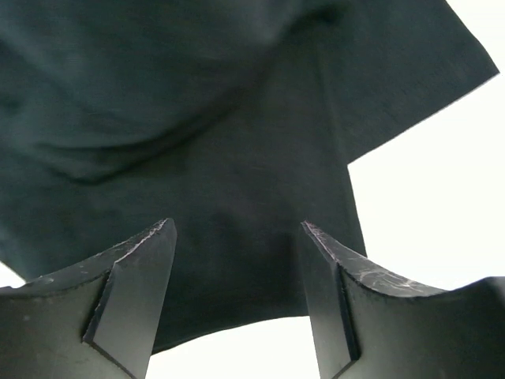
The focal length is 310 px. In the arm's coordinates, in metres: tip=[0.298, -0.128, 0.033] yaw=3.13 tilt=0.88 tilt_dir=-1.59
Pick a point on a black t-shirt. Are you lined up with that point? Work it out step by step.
Black t-shirt: at (219, 116)
Going straight down, the gripper lands at: (236, 224)
Offset right in the image ≈ -0.009 m
Offset up in the image ≈ 0.057 m
Image right, in the arm's axes = (cos(yaw), sin(yaw)) = (cos(3.13), sin(3.13)) = (-1.000, 0.012)
Image up, in the arm's axes = (-sin(yaw), cos(yaw)) = (-0.012, -1.000)
Move = offset right * image right + offset up * image up = -0.009 * (-1.000, 0.012) + 0.057 * (-0.012, -1.000) = (0.008, -0.057) m
New position = tip + move = (0.298, -0.128) + (0.008, -0.057) = (0.306, -0.185) m
Distance to move = sqrt(0.008^2 + (-0.057)^2) = 0.058 m
Lined up (within 0.02 m)? 0.058 >= 0.02, so no
